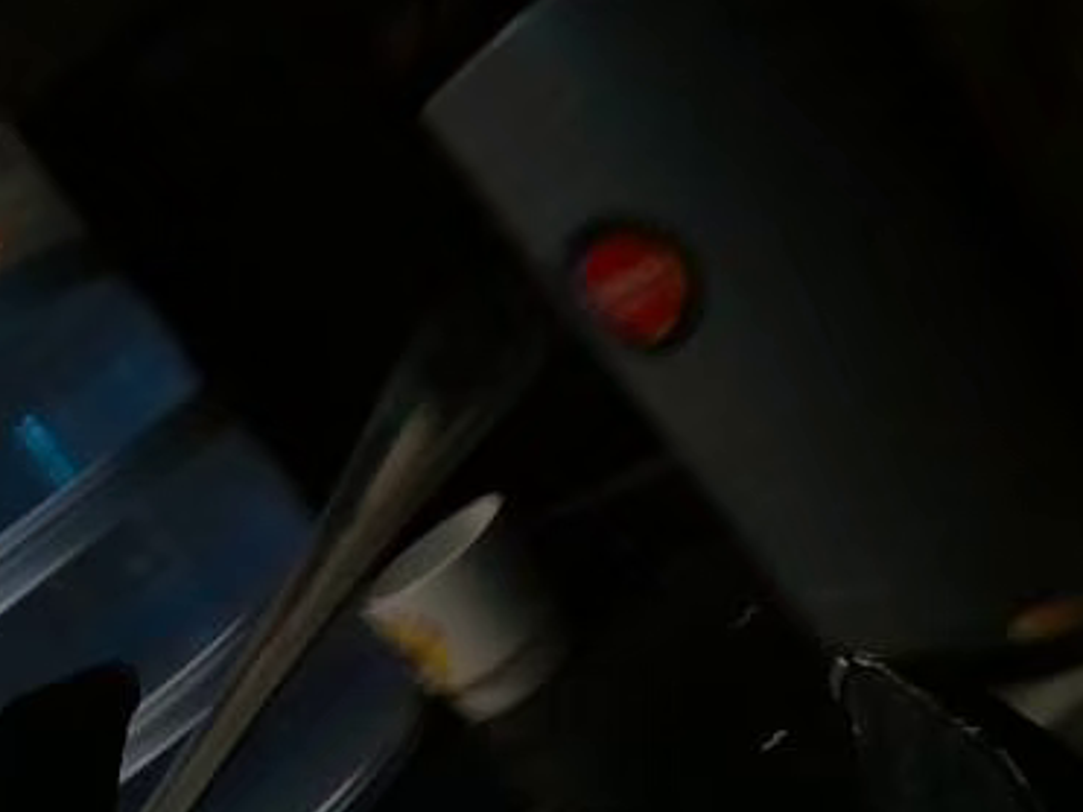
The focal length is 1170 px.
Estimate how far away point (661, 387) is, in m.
0.387
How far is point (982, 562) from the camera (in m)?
0.374
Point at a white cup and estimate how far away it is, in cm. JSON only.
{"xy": [453, 603], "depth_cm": 56.6}
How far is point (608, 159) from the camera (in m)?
0.347
